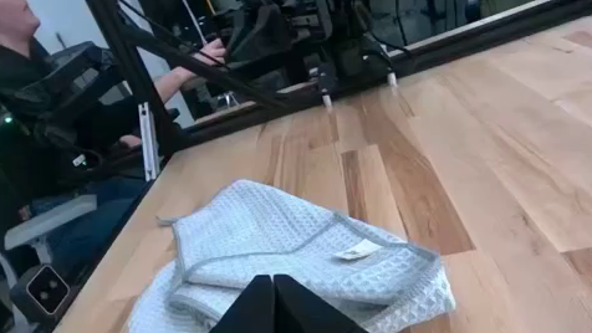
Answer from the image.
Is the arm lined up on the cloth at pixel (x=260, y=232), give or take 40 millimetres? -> no
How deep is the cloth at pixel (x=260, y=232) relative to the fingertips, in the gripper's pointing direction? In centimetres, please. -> Around 28.9 centimetres to go.
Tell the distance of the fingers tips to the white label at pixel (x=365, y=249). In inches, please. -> Estimated at 8.9 inches.
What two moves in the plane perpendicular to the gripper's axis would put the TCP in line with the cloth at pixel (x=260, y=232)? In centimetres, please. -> Go 1.0 centimetres right and 10.0 centimetres down.
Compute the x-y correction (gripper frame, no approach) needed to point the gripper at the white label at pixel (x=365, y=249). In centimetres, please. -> Go 8.7 centimetres right and 7.5 centimetres down.
